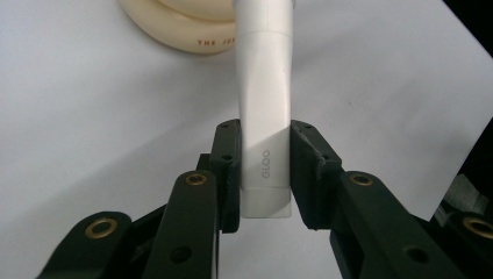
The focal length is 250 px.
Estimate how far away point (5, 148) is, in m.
0.125
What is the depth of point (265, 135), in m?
0.087
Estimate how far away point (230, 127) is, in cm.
9.3
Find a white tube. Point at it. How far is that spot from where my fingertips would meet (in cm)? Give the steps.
Where the fingertips would meet: at (269, 144), depth ~ 11.2 cm
White tube: at (264, 15), depth ~ 8.7 cm
Forward = object depth - fingertip depth = 8.7 - 11.2 = -2.5 cm
Right of the fingertips ~ -0.4 cm
Down from the fingertips ~ -4.5 cm
Straight-line distance = sqrt(forward**2 + right**2 + down**2) = sqrt((-2.5)**2 + (-0.4)**2 + (-4.5)**2) = 5.2 cm
